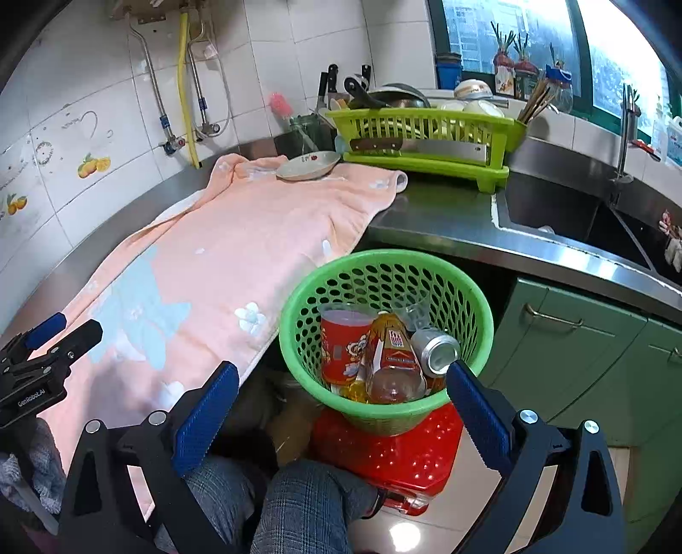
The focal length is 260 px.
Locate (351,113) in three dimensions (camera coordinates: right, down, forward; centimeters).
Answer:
(2.5, -38.5, 48.1)

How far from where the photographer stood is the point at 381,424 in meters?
0.35

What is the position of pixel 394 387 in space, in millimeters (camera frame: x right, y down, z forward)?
(67, 121, 304)

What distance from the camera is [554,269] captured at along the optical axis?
0.30 m

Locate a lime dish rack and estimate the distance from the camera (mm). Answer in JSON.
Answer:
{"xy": [426, 137], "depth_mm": 473}

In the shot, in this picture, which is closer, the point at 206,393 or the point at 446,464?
the point at 206,393

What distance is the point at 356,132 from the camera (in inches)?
20.66

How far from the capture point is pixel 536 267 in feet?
1.05

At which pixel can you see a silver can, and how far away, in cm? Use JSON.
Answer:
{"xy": [437, 352], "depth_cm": 33.5}

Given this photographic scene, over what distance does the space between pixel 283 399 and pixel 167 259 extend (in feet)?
1.99

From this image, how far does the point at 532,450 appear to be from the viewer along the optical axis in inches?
1.86

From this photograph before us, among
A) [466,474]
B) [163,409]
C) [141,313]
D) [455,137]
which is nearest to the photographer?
[163,409]

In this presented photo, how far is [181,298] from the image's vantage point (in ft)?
1.12

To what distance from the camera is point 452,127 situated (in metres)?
0.43

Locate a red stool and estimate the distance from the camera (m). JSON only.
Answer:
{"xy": [397, 452], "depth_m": 0.394}

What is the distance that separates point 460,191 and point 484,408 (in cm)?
53.1

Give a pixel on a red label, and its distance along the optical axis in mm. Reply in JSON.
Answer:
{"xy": [390, 358], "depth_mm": 307}

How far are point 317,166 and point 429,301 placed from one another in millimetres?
493

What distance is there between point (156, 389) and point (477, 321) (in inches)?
15.56

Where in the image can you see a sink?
(563,213)

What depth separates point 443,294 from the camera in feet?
1.26

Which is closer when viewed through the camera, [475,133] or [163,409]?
[163,409]

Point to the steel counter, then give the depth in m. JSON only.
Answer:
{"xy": [448, 217], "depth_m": 0.416}
